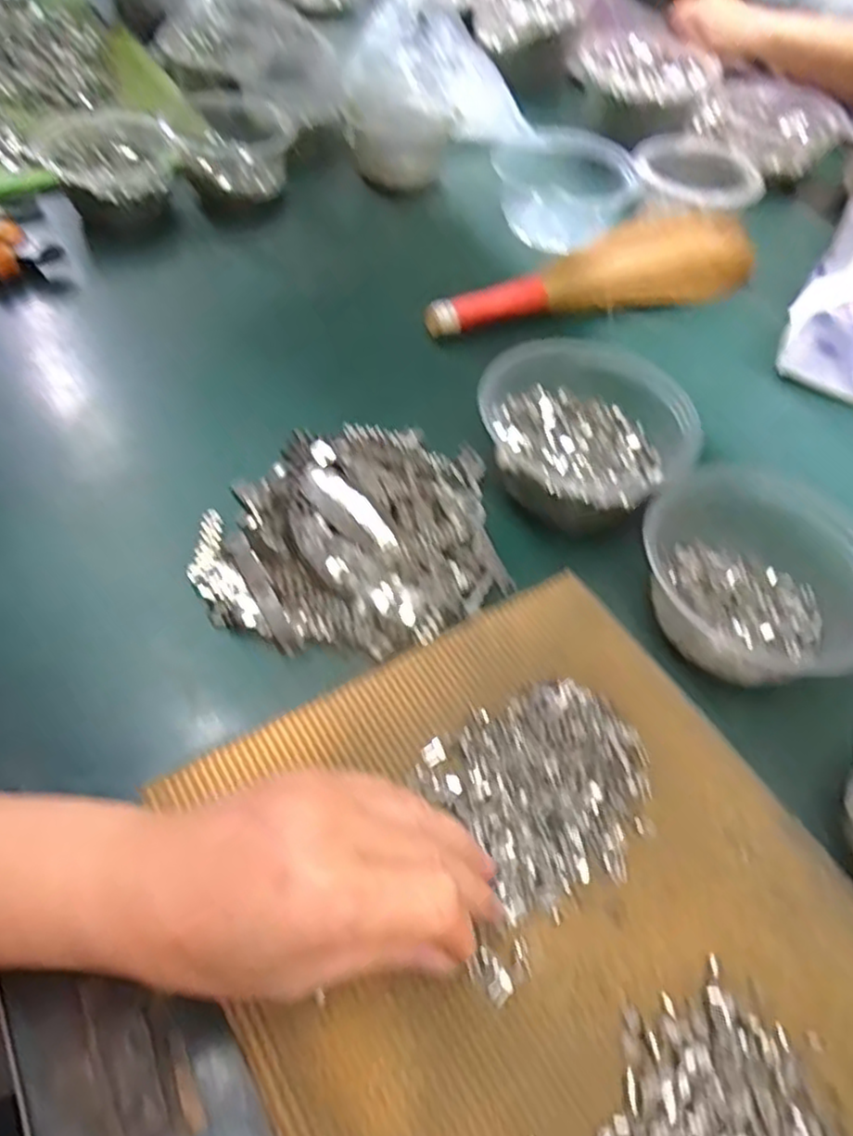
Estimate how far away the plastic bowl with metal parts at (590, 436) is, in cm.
46.7
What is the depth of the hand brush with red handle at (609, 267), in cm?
60.6
